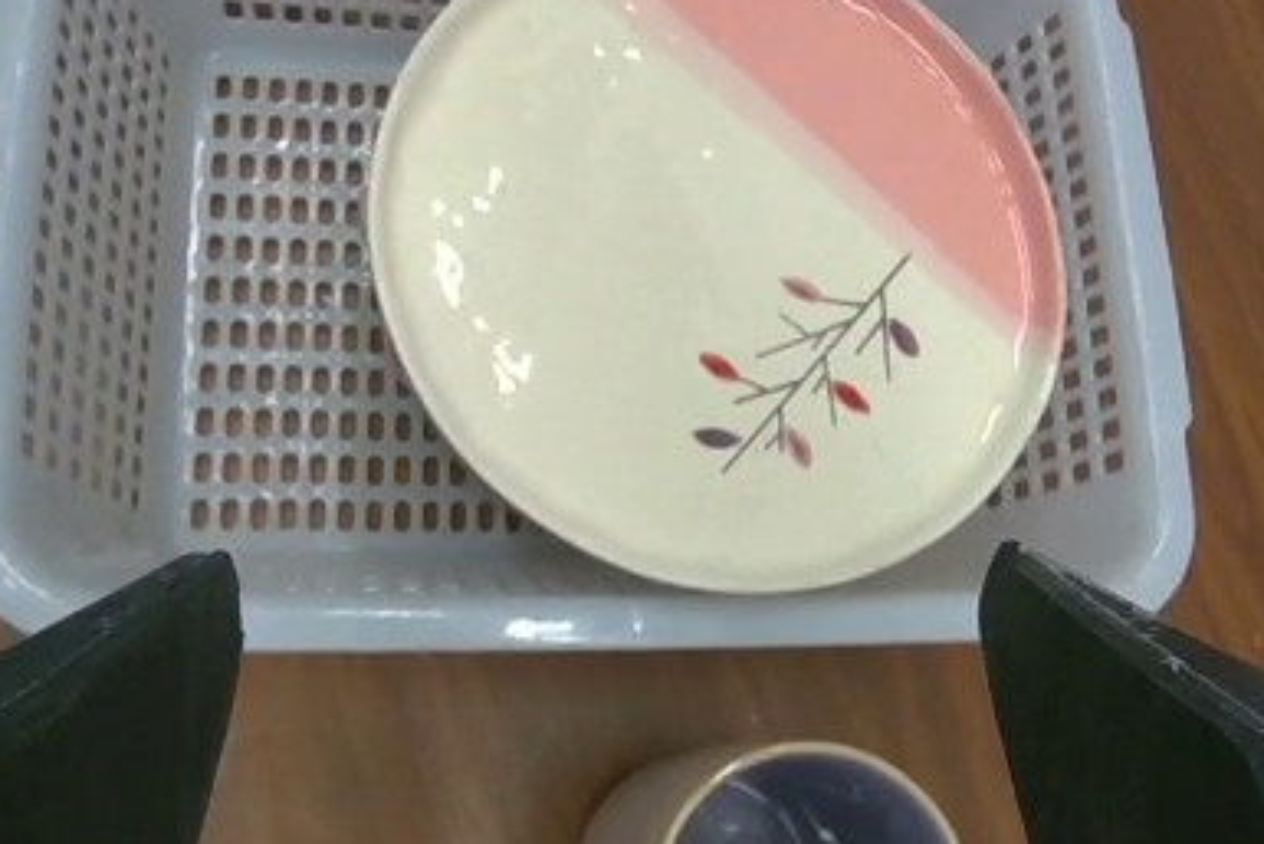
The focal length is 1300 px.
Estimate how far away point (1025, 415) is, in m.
0.38
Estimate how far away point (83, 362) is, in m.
0.38
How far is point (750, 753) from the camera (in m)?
0.33
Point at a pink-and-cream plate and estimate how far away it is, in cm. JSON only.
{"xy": [714, 238], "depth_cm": 37.6}
